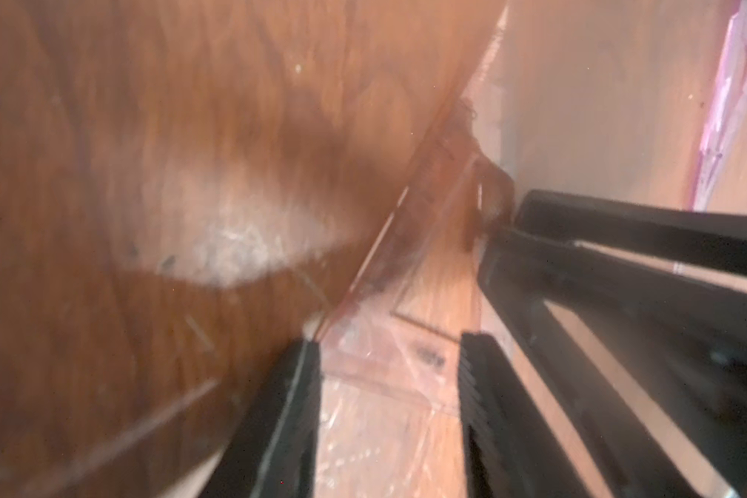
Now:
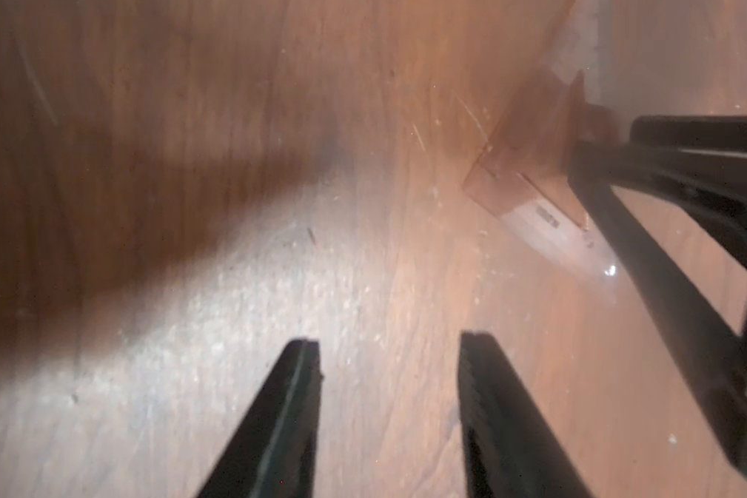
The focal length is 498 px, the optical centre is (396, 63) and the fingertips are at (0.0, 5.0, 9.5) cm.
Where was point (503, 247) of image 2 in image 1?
[362, 419]
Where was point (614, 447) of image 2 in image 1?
out of view
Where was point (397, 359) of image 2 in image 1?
out of view
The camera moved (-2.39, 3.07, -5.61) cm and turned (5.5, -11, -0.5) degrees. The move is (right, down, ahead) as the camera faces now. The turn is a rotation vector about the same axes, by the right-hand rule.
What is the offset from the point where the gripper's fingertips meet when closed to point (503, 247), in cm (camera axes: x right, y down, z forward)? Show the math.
Same point in image 1: (362, 419)
Lens distortion: small
Corrected for the turn = (362, 419) rotated by (-5.5, 11, 0.5) degrees = (456, 499)
Shift in y = 499 − 247 = 252 px
Pixels from centre = 499 − 63 = 436 px
Depth = (focal length × move down − pixels from centre × move ahead) ÷ shift = (498 × 3.07 − 436 × (-5.61)) ÷ 252 = (1528.86 − (-2445.96)) ÷ 252 = 3974.82 ÷ 252 = 15.8 cm
Right of the camera ≈ 3.4 cm
Down from the camera ≈ 5.5 cm
From the fingertips = (right, down, depth) − fingertips = (3.4, 5.5, 15.8) − (0.0, 5.0, 9.5) = (3.4, 0.5, 6.3) cm
Is that point where the fingertips would close? no
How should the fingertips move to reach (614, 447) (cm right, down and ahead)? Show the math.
Same point in image 1: out of view, so can't triangulate
Estimated depth ≈ 19.6 cm
Right of the camera ≈ 8.6 cm
Down from the camera ≈ 14.2 cm
From the fingertips = (right, down, depth) − fingertips = (8.6, 14.2, 19.6) − (0.0, 5.0, 9.5) = (8.6, 9.2, 10.1) cm
Is that point where the fingertips would close? no
